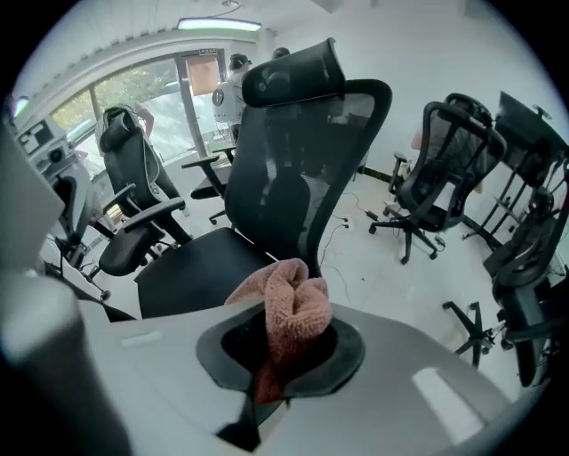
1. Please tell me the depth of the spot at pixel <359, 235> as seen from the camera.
103.3 centimeters
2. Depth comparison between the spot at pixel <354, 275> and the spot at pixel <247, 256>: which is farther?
The spot at pixel <354, 275>
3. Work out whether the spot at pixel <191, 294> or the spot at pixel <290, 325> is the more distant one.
The spot at pixel <191, 294>
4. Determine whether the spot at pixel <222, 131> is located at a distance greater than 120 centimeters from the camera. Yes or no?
Yes
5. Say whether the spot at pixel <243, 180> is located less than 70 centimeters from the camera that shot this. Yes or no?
Yes
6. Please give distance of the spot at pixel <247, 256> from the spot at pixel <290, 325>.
42.1 centimeters
